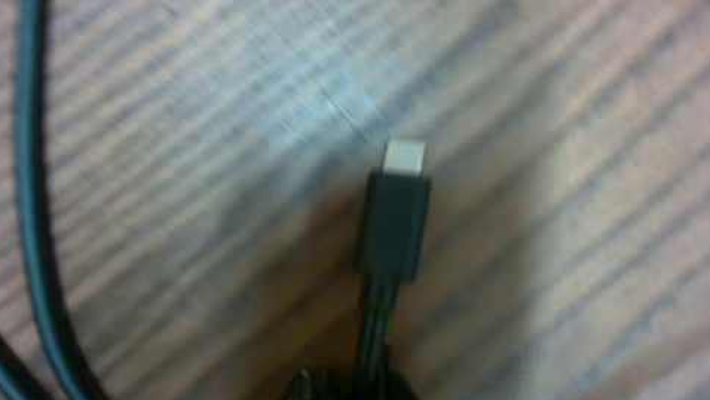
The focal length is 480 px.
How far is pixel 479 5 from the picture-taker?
0.098 meters

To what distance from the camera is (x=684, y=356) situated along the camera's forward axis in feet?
0.321

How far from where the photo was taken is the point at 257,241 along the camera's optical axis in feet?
0.322

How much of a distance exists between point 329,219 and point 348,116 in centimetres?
2.1

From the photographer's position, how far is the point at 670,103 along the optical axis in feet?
0.322

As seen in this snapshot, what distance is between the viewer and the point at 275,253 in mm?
98

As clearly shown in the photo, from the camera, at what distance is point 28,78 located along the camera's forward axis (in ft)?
0.319

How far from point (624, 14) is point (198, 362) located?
11.2cm

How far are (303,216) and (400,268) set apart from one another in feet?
0.073

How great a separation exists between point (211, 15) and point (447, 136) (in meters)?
0.053

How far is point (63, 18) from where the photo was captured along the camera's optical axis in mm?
98

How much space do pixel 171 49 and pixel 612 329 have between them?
107mm

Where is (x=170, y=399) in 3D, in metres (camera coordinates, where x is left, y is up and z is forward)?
(0.038, -0.041, 0.098)

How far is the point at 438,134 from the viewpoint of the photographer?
0.322ft

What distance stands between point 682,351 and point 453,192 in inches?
2.31

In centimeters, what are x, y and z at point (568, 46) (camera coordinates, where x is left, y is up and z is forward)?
(-4.3, 3.1, 9.8)

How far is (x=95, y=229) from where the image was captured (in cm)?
9.8

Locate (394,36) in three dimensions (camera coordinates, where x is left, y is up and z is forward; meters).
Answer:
(-0.008, 0.033, 0.098)
